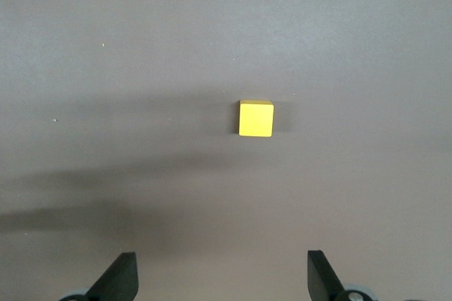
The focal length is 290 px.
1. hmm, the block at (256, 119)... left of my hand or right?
Going by the photo, right.
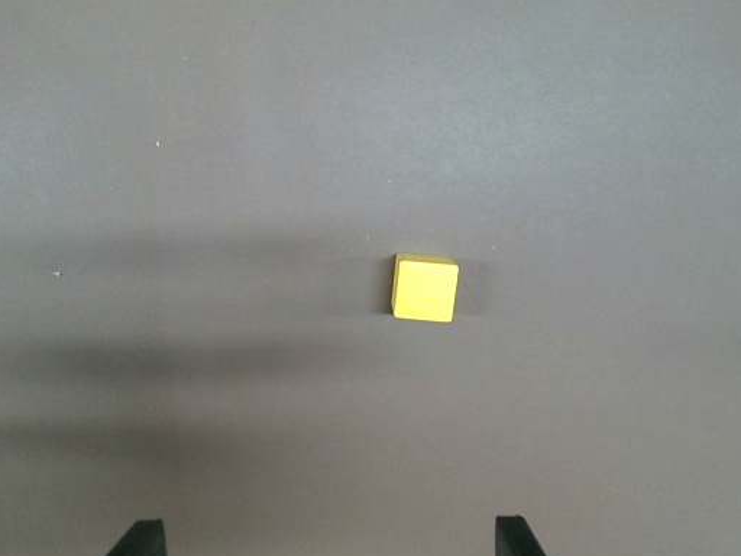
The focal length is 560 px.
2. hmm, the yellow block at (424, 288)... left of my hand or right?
Going by the photo, right.
